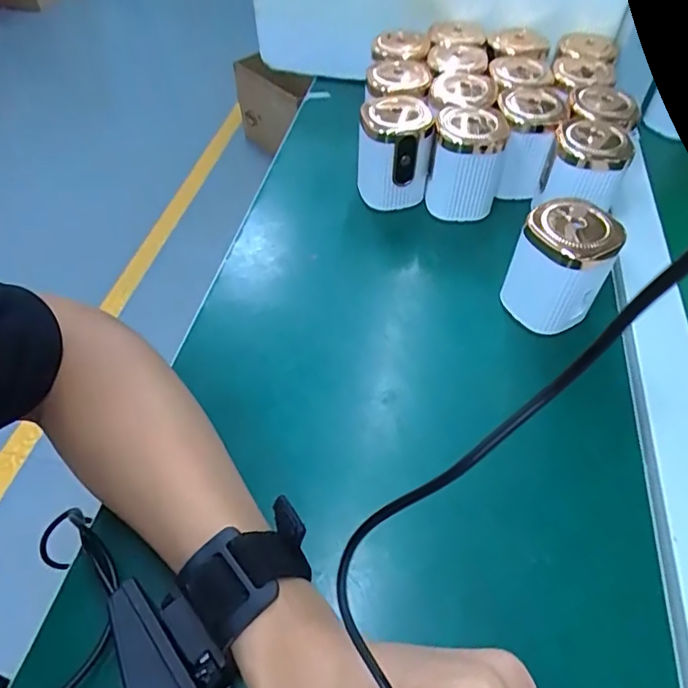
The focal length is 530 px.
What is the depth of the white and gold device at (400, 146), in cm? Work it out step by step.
Edges: (398, 95), (394, 211)
Real span ≈ 9.9 cm
Span in pixels = sqrt((398 - 394)^2 + (211 - 95)^2) = 116 px
Depth = focal length * real span / span in pixels = 530 * 9.9 / 116 = 45.2 cm
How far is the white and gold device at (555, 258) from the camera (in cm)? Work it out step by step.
Edges: (589, 202), (526, 329)
Real span ≈ 9.5 cm
Span in pixels = sqrt((589 - 526)^2 + (329 - 202)^2) = 142 px
Depth = focal length * real span / span in pixels = 530 * 9.5 / 142 = 35.5 cm
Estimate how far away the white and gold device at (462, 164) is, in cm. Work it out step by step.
Edges: (477, 106), (460, 222)
Real span ≈ 9.7 cm
Span in pixels = sqrt((477 - 460)^2 + (222 - 106)^2) = 117 px
Depth = focal length * real span / span in pixels = 530 * 9.7 / 117 = 43.9 cm
